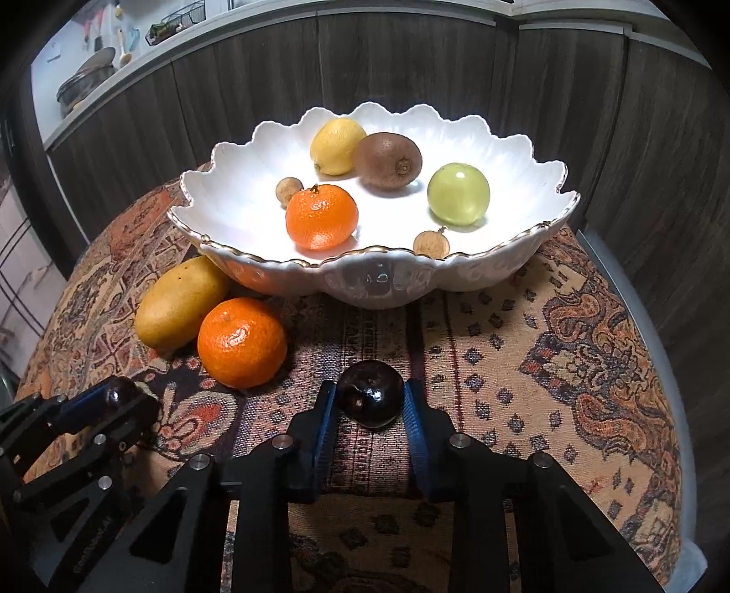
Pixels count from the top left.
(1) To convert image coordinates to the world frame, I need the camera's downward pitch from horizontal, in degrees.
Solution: 48 degrees
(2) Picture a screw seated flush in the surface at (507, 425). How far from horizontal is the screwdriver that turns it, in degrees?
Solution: 90 degrees
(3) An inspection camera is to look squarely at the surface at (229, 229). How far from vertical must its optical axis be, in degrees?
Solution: 53 degrees
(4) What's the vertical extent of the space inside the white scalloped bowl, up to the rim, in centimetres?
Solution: 6 cm
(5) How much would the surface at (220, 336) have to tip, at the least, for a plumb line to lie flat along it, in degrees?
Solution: 71 degrees
